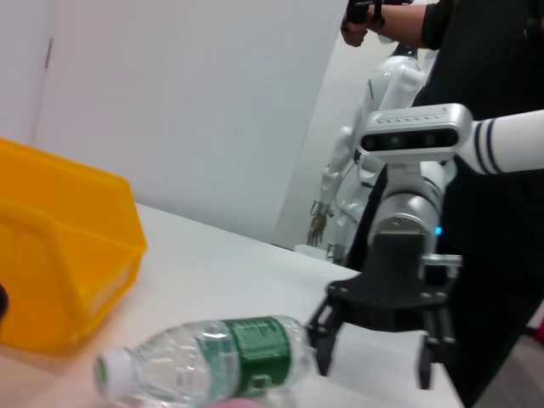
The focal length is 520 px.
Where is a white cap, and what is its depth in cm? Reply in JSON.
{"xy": [116, 380], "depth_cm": 34.7}
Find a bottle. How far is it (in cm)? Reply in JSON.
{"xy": [201, 363], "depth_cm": 37.8}
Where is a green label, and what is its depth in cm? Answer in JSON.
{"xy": [261, 340], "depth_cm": 41.1}
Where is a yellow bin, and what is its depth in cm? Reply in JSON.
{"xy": [87, 241], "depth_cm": 49.6}
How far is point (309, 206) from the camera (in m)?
2.587
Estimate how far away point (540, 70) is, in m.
0.833
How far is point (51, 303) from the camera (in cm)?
38.2
